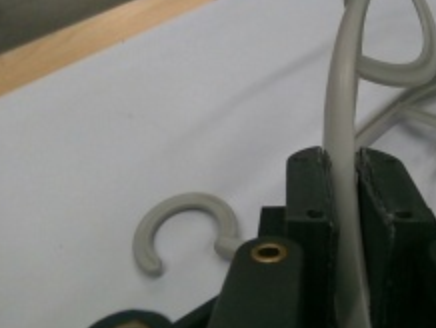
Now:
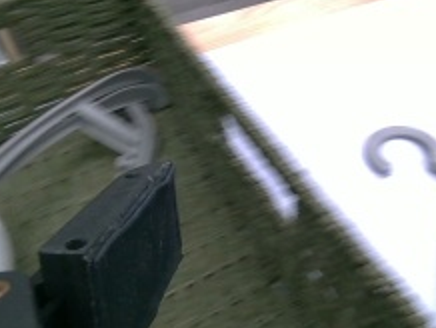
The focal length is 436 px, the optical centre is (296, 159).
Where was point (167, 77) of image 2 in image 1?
out of view
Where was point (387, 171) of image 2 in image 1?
[156, 271]
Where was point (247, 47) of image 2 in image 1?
[6, 104]
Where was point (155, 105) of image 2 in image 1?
out of view
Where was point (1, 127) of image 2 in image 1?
out of view
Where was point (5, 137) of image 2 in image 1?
out of view
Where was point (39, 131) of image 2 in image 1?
out of view
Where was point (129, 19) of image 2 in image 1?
out of view
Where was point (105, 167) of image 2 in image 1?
out of view
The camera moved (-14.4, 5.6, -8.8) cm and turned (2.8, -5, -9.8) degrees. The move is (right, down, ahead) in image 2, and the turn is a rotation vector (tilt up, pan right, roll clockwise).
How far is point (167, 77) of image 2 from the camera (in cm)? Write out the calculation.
In image 1: out of view, so can't triangulate
Depth by eye ≈ 32.3 cm
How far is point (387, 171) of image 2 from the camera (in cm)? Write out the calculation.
In image 1: (156, 271)
Lens distortion: small
Without the rotation = (156, 271) rotated by (-2.8, 5, 9.8) degrees = (177, 269)
Shift in x = 177 − 387 = -210 px
Pixels from centre = 177 − 296 = -119 px
Depth = (focal length × move right − pixels from centre × move ahead) ÷ shift = (436 × (-14.4) − (-119) × (-8.8)) ÷ (-210) = (-6278.4 − 1047.2) ÷ (-210) = -7325.6 ÷ (-210) = 34.9 cm
